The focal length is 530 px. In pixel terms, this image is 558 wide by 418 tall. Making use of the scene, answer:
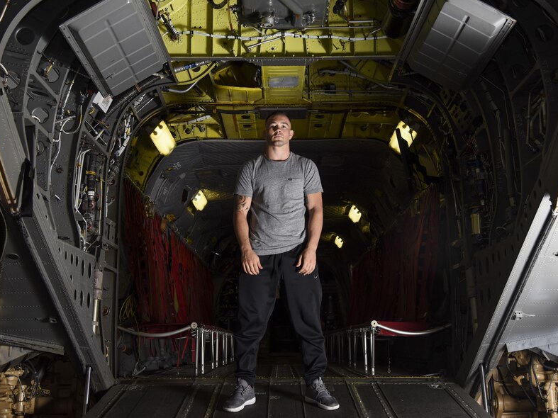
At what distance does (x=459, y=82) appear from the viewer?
504 cm

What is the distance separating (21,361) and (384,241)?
7442mm

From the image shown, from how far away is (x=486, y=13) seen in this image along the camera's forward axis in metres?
4.22

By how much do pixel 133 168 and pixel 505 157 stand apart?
514 centimetres

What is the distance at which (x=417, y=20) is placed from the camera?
15.4 ft

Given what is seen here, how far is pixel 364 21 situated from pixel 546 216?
2.68 metres

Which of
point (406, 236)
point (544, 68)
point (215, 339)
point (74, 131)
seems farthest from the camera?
point (215, 339)

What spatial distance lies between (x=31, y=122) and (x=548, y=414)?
5.01m

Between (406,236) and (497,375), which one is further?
(406,236)

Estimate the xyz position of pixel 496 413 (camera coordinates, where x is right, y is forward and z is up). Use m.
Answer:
(2.02, 4.96, -1.90)

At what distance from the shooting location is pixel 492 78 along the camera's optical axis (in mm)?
4804

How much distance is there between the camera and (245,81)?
707 centimetres

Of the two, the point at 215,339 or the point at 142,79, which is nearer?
the point at 142,79

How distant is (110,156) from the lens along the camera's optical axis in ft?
19.1

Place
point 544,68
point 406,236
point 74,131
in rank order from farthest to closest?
point 406,236
point 74,131
point 544,68

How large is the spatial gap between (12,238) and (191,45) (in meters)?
2.64

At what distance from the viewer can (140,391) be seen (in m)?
4.64

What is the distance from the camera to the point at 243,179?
4.13 metres

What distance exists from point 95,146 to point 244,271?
236cm

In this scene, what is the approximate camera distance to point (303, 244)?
4106 millimetres

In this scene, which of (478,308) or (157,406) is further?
(478,308)

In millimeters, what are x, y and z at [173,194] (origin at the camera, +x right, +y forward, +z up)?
(-1921, 9672, 264)

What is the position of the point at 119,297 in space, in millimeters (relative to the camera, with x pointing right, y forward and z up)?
(-2113, 7043, -1169)
